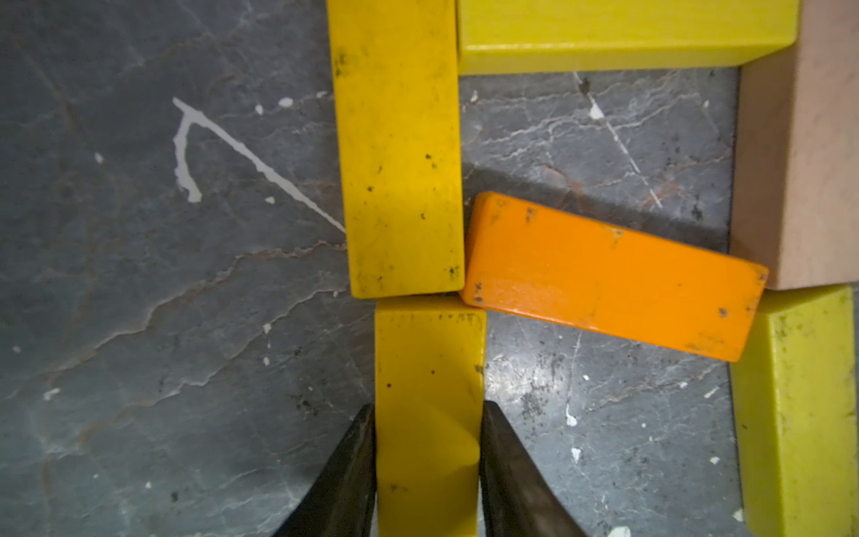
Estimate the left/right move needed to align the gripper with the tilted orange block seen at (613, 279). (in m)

0.050 to the right

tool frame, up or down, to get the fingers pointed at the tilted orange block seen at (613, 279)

up

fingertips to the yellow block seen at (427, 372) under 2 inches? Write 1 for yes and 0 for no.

1

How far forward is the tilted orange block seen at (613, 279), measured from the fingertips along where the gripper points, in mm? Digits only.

8

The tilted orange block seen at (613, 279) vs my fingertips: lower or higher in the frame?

higher

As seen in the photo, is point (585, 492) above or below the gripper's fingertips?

below

